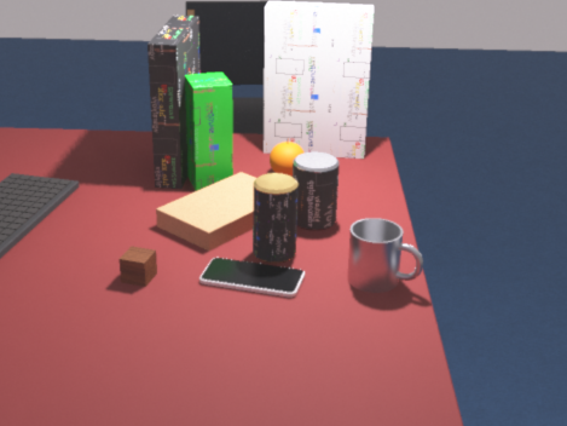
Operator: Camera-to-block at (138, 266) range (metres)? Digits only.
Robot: 1.17
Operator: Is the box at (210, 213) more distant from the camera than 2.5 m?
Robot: No.
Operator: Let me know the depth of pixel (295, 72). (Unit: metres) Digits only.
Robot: 1.55
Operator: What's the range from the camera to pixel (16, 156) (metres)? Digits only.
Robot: 1.59
